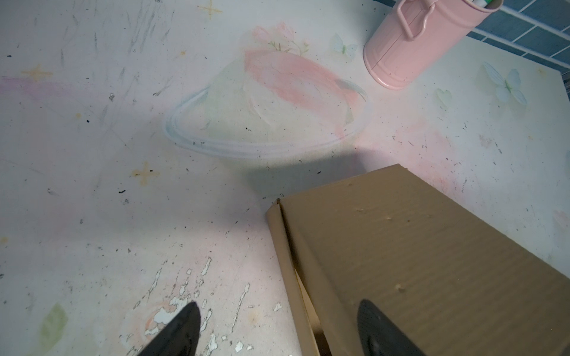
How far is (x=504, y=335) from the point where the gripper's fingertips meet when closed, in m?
0.119

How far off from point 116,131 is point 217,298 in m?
0.190

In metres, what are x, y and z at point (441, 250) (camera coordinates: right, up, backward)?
(0.111, -0.035, -0.135)

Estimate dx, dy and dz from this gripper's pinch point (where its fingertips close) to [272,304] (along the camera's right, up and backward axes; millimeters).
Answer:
(-5, -56, -115)

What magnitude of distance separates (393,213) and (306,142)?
13.7cm

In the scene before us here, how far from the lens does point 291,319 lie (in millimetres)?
210

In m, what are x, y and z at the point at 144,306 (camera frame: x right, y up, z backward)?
(-0.121, -0.095, -0.182)

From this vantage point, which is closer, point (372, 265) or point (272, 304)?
point (372, 265)

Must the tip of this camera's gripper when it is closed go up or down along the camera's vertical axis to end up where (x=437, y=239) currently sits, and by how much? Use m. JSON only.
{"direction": "up", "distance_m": 0.021}

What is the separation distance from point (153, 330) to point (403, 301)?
0.668 feet

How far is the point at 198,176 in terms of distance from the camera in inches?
8.56

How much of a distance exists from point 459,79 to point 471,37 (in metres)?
0.125

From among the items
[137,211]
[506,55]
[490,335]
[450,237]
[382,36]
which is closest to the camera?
[490,335]

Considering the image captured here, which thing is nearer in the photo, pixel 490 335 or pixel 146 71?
pixel 490 335

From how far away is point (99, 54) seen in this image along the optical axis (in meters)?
0.219

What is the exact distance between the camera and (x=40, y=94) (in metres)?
0.197

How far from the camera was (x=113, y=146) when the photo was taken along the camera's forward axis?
0.203 meters

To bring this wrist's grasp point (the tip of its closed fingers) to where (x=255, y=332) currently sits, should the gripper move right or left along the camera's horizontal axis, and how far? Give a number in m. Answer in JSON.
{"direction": "left", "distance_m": 0.021}

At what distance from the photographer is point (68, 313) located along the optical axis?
16.8 centimetres

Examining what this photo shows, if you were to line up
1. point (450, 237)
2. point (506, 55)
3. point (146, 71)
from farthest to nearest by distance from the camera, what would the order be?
1. point (506, 55)
2. point (146, 71)
3. point (450, 237)

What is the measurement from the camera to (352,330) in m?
0.103

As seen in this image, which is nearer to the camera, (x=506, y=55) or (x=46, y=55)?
(x=46, y=55)

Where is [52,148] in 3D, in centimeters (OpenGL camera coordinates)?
(-21.4, 4.2, -19.0)

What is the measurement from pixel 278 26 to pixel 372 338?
1.156 ft

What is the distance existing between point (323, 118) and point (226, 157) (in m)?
0.142

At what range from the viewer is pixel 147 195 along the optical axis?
202 millimetres

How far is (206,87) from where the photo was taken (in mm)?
241
